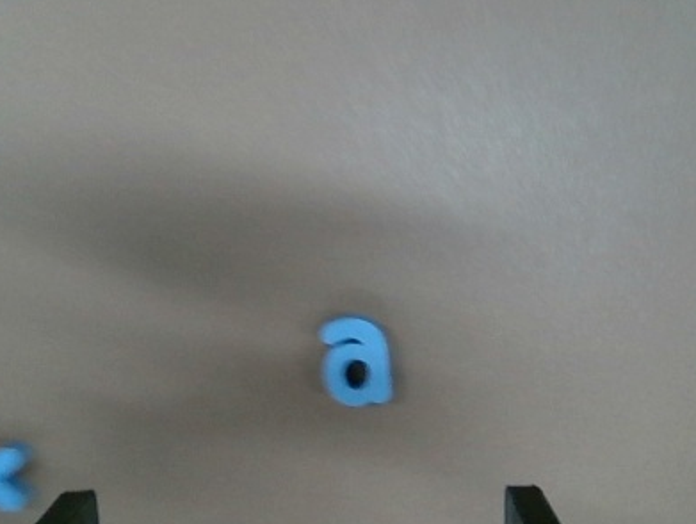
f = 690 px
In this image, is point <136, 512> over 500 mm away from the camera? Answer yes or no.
no
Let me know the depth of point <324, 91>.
258 mm
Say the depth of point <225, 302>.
272 mm
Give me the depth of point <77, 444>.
282 mm
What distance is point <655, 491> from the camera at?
276 mm
